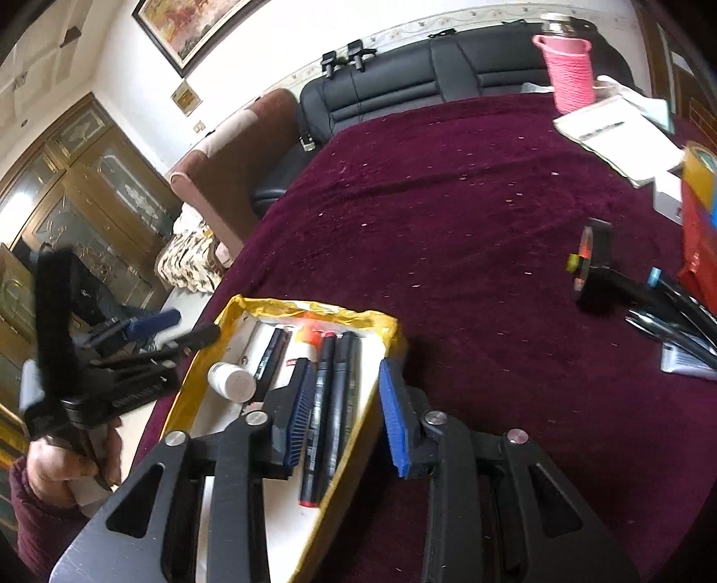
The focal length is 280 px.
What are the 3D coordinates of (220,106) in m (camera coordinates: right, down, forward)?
(-0.959, -1.454, 1.603)

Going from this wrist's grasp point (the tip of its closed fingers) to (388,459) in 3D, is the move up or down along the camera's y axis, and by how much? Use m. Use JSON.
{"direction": "down", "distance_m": 0.074}

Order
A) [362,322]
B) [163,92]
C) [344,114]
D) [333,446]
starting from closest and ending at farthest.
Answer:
1. [333,446]
2. [362,322]
3. [344,114]
4. [163,92]

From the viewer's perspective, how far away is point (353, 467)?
14.0 centimetres

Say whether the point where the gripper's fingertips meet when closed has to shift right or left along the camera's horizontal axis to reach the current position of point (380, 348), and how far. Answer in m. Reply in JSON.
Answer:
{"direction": "right", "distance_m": 0.026}

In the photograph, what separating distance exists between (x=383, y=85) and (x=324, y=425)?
55.58 inches

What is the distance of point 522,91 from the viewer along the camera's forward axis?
2.392ft

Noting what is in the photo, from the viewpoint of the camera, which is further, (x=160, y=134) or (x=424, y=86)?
(x=160, y=134)

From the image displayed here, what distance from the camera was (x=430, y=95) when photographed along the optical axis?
0.986m

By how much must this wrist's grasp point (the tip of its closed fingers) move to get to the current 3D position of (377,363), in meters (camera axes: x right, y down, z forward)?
(0.023, 0.015, 0.072)

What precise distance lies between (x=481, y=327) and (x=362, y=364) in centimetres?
9.5

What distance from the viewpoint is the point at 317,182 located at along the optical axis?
0.445m

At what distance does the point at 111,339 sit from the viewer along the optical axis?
16.2 cm

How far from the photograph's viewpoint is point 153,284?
7.997 feet

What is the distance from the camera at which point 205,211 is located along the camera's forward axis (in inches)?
45.84

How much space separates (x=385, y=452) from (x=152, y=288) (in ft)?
10.110

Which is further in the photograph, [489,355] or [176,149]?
[176,149]

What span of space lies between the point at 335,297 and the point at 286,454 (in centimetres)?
21.2

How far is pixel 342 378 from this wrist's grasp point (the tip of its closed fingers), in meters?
0.073

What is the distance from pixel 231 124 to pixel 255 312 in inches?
52.77

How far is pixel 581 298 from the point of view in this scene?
147 mm

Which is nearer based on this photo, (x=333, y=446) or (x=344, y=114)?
(x=333, y=446)

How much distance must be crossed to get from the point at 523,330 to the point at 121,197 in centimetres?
326.5

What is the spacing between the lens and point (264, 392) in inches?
9.06

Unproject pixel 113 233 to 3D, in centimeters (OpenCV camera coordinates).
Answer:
(-235.4, -61.4, 201.0)

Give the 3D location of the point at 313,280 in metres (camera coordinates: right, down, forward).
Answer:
(-0.035, -0.015, 0.305)

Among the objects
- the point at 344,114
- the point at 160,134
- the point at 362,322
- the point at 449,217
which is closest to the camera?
the point at 362,322
